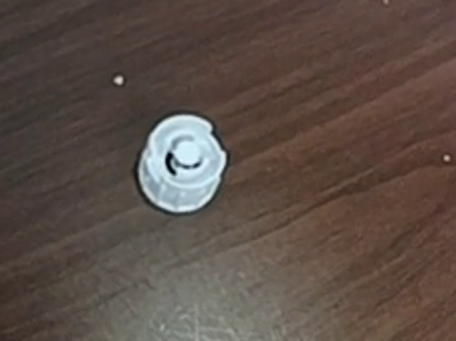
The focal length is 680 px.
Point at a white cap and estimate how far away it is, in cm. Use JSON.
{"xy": [184, 160], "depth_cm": 25.3}
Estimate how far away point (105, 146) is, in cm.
27.9
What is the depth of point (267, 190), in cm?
27.8
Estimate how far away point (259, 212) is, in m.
0.273
